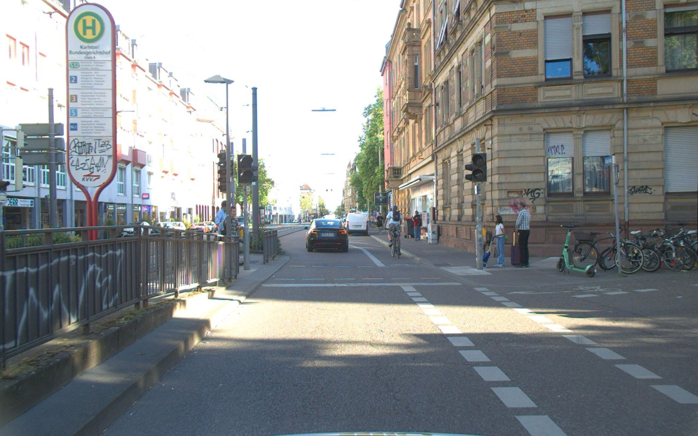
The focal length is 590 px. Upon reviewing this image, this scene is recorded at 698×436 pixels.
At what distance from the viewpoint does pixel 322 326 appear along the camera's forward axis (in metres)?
7.89

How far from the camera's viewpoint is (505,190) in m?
19.9

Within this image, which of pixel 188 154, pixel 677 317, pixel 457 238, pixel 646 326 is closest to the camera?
pixel 646 326

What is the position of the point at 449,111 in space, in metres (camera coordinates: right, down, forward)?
(4.51, -4.67, 27.87)

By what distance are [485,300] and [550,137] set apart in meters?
11.3

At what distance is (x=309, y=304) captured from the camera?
9.73 m

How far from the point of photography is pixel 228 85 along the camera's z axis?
13717 mm

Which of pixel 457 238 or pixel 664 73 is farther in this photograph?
pixel 457 238

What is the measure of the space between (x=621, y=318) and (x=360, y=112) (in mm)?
64487

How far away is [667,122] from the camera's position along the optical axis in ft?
61.6

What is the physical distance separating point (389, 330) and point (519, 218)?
389 inches

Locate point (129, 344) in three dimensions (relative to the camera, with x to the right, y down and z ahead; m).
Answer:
(-2.29, 1.25, 5.95)

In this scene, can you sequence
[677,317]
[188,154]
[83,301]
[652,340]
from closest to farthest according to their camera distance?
[83,301], [652,340], [677,317], [188,154]

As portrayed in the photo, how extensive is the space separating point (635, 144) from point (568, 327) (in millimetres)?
13285

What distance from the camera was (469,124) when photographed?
23.0m

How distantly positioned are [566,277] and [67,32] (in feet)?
36.2

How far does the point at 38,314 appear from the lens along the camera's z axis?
14.7 ft

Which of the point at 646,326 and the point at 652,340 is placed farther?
the point at 646,326

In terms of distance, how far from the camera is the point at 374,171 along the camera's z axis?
70929 millimetres

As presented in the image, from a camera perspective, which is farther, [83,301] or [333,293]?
[333,293]

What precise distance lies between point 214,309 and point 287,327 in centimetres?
120

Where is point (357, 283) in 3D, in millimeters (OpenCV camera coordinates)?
(57, 1442, 12766)

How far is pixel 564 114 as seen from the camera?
763 inches
